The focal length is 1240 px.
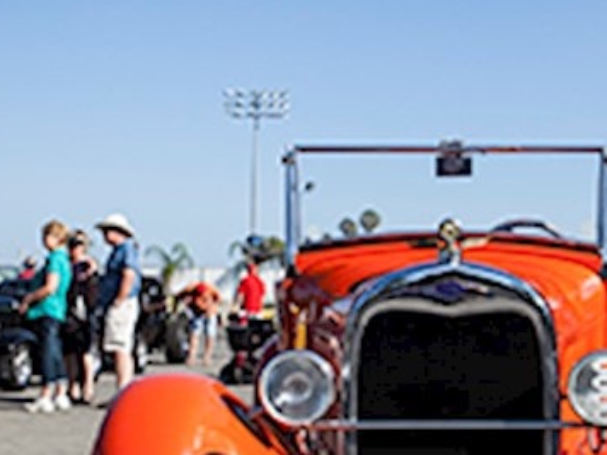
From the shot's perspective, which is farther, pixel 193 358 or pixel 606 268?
pixel 193 358

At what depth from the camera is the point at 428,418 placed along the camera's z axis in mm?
3971

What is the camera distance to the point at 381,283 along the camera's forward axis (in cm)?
407

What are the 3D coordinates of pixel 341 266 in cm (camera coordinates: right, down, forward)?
(15, 15, 467)

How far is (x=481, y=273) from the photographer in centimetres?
402

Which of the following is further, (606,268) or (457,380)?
(606,268)

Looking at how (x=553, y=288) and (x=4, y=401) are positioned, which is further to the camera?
(x=4, y=401)

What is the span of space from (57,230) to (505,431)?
8.22 metres

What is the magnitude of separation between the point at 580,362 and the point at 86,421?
792 centimetres

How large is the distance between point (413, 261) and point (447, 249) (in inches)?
11.2

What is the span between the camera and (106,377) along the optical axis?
18.3 m

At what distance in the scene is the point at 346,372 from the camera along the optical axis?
159 inches

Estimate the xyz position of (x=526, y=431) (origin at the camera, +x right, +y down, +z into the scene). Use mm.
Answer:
(724, 667, 3970)

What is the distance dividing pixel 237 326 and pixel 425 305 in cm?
700

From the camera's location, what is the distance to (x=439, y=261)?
4.15 metres

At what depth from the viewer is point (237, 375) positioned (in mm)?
14039

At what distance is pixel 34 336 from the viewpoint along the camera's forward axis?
14165 mm

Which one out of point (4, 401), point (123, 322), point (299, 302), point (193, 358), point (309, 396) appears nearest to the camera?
point (309, 396)

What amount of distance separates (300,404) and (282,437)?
0.39 meters

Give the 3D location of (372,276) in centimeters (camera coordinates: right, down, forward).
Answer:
(24, 17, 431)

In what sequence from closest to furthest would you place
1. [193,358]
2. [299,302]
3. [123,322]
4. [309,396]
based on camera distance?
[309,396], [299,302], [123,322], [193,358]

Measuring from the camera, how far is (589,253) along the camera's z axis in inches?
193

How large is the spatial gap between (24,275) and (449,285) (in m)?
13.4
